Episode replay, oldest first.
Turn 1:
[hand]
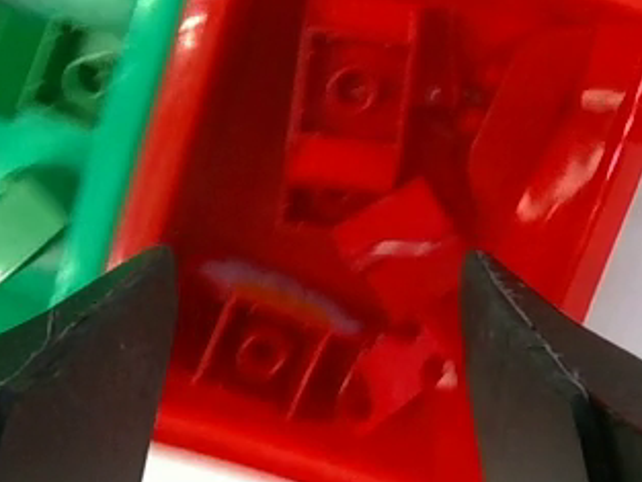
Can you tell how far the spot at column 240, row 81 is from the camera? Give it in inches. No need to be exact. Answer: Close to 10 in.
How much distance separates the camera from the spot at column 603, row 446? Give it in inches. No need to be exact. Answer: Its depth is about 3 in.
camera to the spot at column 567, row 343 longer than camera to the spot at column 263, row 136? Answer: no
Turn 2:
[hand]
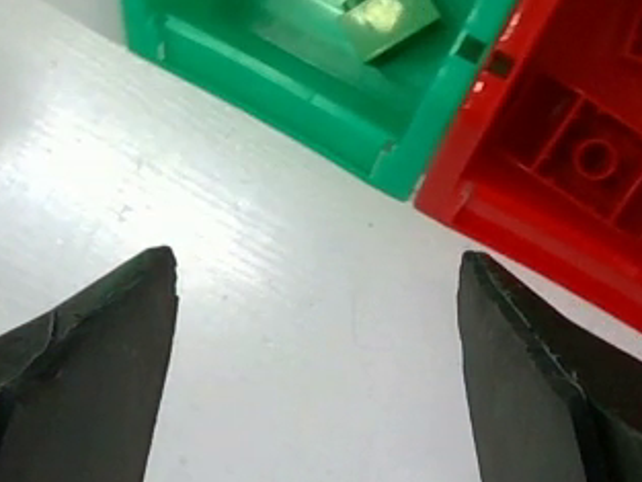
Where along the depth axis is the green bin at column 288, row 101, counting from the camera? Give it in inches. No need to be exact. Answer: That's 11 in.
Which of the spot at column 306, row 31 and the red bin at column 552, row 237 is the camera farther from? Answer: It's the spot at column 306, row 31.
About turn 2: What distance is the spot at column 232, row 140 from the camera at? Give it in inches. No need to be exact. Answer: It's 13 in away.
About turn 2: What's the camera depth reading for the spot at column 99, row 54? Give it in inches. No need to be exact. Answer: That's 13 in.
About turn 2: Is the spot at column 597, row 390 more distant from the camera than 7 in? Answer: no
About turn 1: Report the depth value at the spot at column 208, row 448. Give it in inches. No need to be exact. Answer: About 10 in from the camera.
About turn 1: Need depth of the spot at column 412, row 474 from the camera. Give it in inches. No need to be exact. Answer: Close to 10 in.
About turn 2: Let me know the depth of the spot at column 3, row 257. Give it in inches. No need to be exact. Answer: I'd estimate 14 in.
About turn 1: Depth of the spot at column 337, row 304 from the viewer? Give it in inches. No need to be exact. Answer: Roughly 10 in from the viewpoint.
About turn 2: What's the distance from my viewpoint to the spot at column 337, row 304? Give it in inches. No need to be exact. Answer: It's roughly 13 in from the lens.
